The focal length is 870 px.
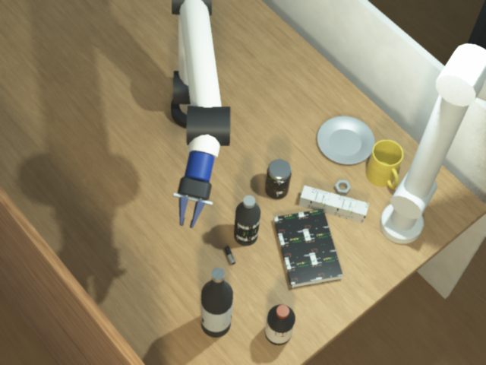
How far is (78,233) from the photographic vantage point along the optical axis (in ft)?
7.60

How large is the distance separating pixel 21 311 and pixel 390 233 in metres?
1.25

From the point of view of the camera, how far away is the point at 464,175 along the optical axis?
2.53 metres

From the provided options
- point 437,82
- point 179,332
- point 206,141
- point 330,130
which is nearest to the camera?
point 437,82

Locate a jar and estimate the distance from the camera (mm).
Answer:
(278, 179), 2302 mm

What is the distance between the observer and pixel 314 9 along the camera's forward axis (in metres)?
2.67

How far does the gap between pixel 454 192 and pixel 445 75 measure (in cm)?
73.7

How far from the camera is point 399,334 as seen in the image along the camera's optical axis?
9.723ft

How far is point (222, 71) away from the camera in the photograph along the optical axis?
2614 millimetres

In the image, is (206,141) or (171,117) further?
(171,117)

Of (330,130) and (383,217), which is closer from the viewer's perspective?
(383,217)

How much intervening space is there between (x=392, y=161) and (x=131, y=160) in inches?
28.84

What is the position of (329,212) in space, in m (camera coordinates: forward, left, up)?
(2.370, -0.237, -0.082)

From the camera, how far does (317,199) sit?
2345 millimetres

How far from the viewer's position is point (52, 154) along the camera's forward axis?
95.97 inches

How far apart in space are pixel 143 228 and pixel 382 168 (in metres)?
0.66

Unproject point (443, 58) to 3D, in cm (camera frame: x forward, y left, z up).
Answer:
(359.0, -82.9, 50.9)

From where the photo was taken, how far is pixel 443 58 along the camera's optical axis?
3592 mm
